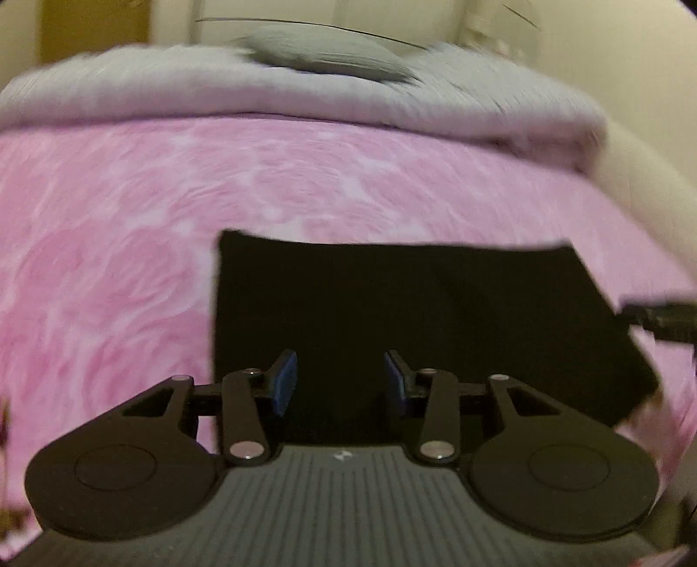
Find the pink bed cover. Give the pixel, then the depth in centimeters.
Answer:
[108, 262], 25.4 centimeters

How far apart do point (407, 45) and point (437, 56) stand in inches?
37.17

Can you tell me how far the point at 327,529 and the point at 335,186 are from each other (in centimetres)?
44.2

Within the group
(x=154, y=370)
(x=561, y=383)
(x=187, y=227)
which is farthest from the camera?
(x=187, y=227)

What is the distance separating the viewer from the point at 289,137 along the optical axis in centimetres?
55.4

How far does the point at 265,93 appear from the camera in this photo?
584mm

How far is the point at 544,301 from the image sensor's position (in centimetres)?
30.0

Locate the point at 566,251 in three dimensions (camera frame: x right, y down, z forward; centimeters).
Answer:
(31.4, -3.7, 37.8)

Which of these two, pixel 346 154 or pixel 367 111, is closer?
pixel 346 154

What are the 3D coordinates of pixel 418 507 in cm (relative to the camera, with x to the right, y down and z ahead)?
(1.3, 4.0, 4.5)

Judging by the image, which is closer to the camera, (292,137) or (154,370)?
(154,370)

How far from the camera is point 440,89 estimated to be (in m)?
0.77

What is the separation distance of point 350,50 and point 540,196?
582 millimetres

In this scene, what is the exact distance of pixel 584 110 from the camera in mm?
756

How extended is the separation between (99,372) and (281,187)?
32.3cm

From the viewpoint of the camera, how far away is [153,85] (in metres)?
0.50

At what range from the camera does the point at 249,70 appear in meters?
0.56

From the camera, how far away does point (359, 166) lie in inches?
20.39
